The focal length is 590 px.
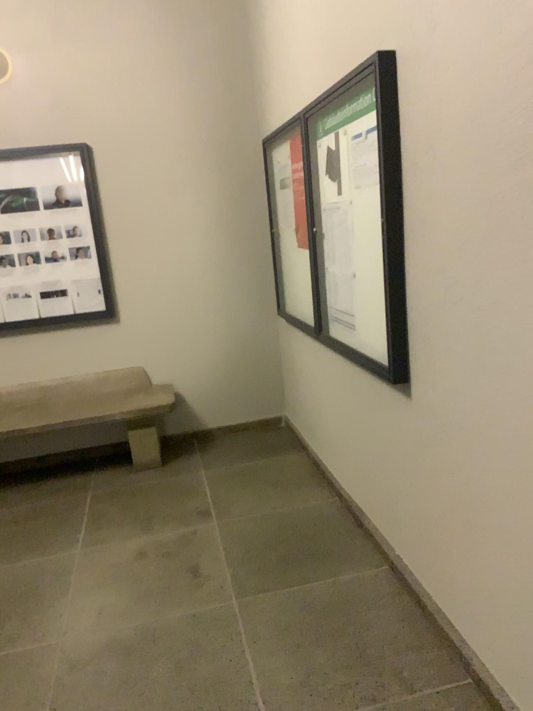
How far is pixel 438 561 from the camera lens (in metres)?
2.10

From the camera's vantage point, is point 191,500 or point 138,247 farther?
point 138,247

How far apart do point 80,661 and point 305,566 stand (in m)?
0.97

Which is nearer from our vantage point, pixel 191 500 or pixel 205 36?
pixel 191 500

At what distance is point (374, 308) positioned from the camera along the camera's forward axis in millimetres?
2383

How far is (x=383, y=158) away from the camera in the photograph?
202 cm

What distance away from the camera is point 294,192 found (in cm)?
352

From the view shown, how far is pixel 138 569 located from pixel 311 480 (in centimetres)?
118

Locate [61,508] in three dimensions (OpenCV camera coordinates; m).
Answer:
(-1.18, 0.93, 3.42)

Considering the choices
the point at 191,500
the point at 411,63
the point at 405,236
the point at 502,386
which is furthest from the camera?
the point at 191,500

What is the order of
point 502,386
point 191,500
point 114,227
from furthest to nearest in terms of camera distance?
1. point 114,227
2. point 191,500
3. point 502,386

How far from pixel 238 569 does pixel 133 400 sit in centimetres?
160

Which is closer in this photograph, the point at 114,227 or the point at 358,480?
the point at 358,480

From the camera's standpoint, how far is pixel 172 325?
4.17 m

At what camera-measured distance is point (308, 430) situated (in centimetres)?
376

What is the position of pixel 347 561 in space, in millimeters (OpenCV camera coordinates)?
(361, 942, 2615)

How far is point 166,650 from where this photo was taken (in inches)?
85.7

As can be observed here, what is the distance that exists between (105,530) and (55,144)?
243cm

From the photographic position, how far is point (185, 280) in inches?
163

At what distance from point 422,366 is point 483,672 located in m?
0.98

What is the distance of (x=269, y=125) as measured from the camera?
3592 millimetres

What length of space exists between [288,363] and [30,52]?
2.57m

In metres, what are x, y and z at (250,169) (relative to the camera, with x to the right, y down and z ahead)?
(-0.11, -1.23, 4.09)
